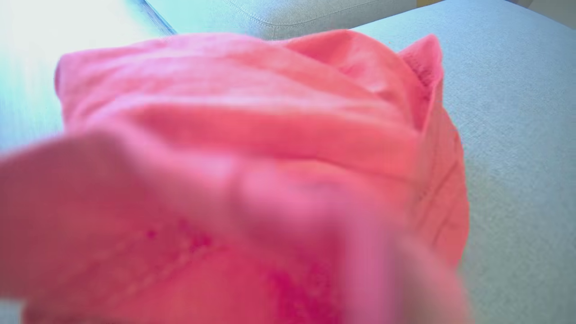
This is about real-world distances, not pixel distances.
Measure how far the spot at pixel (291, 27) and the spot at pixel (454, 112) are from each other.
31.7 centimetres.
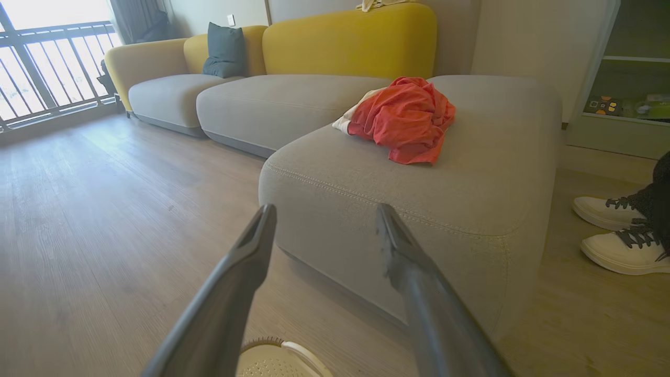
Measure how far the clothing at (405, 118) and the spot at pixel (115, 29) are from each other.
343.1 centimetres.
